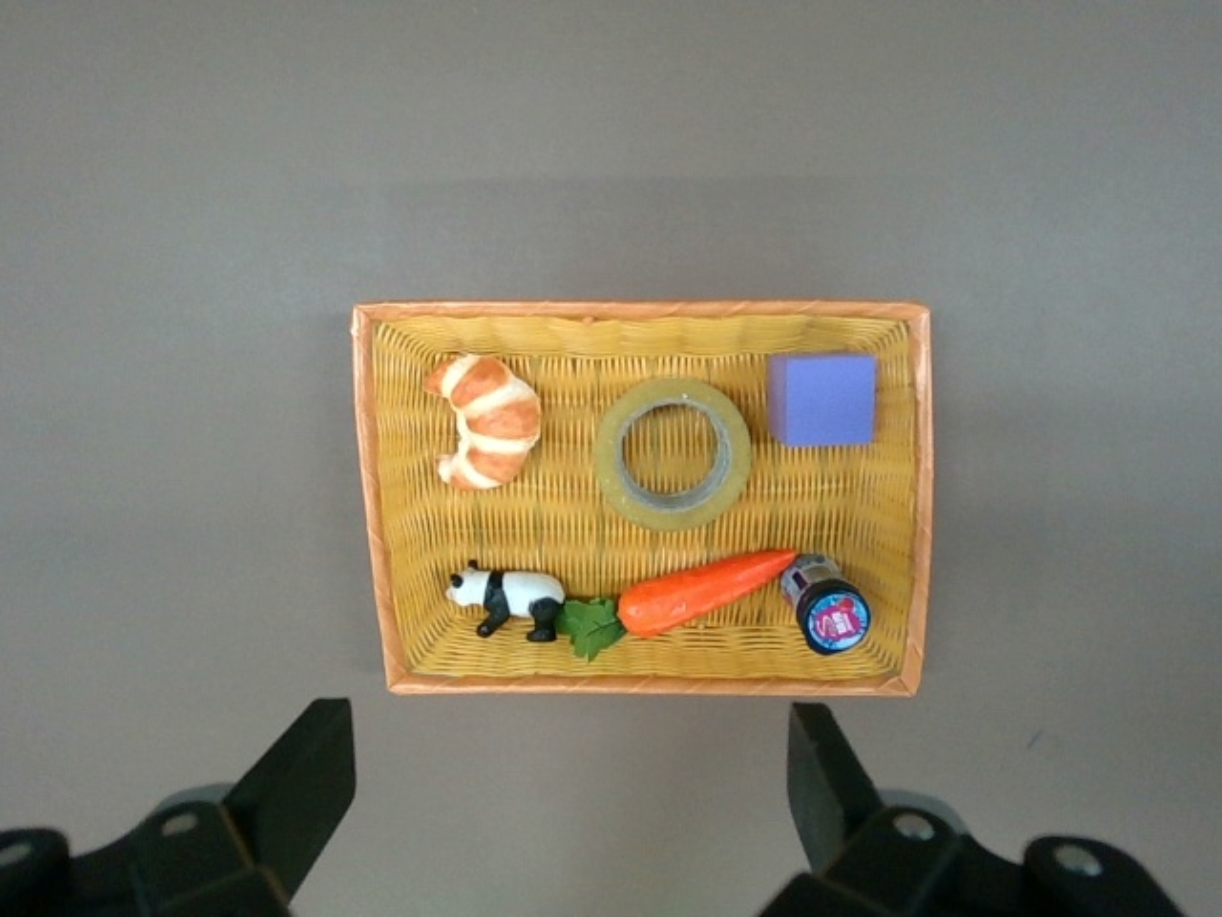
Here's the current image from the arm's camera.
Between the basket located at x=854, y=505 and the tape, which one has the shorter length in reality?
tape

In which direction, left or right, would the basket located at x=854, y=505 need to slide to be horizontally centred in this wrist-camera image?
left

